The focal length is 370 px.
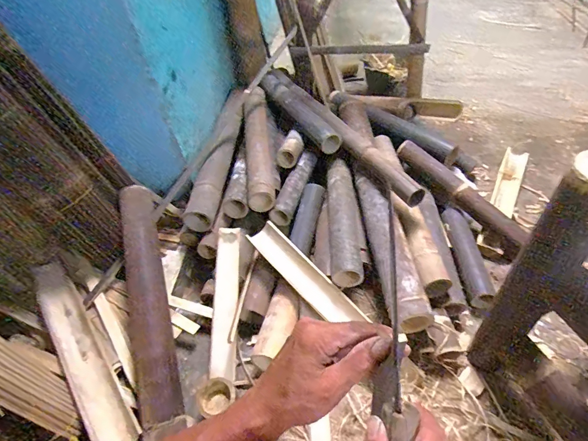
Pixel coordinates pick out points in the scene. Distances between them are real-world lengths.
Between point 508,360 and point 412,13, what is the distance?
0.996 m

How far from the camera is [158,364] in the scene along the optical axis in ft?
2.502

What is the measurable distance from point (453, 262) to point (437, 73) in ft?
3.684

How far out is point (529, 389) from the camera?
617 mm

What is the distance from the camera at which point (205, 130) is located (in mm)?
1113

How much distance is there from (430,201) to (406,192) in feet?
0.661

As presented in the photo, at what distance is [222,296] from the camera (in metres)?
0.803

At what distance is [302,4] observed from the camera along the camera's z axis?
111.9 centimetres

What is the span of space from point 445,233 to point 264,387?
748mm

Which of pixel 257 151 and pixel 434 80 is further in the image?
pixel 434 80

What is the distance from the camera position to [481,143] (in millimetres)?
1263

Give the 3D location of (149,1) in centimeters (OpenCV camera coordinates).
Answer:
(-27.6, -42.1, 71.9)

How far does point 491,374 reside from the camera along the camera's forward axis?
67.0 centimetres

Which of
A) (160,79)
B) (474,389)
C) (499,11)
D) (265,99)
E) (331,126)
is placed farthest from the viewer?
(499,11)

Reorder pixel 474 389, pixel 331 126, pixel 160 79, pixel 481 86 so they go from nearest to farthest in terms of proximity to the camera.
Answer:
pixel 474 389 → pixel 160 79 → pixel 331 126 → pixel 481 86

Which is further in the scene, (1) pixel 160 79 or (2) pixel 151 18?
(1) pixel 160 79

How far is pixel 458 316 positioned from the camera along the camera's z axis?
0.815 m

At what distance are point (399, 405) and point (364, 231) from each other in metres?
0.617

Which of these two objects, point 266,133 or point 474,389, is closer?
point 474,389

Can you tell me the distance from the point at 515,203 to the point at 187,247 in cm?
92.1

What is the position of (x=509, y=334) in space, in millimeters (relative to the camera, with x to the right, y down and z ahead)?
(396, 210, 654)

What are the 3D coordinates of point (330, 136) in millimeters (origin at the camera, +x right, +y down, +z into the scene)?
(103, -233, 1012)

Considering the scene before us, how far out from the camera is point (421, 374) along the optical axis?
729mm
